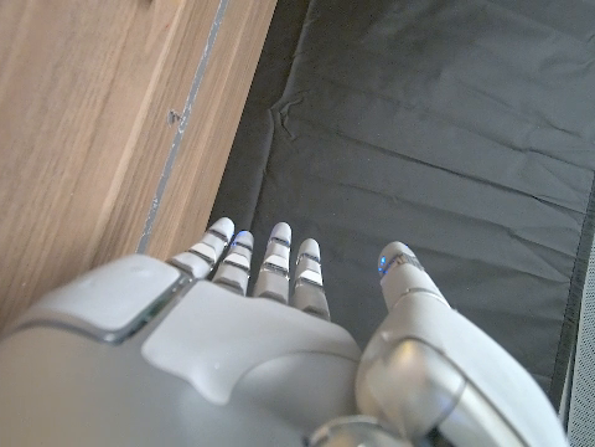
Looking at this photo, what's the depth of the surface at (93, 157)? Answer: 17.5 cm
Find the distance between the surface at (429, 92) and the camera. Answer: 62.0 cm
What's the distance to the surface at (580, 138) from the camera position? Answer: 66.0 cm
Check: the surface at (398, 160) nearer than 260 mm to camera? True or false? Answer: False
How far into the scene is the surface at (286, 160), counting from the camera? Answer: 56.7 cm
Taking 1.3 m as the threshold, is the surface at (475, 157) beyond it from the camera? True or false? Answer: False
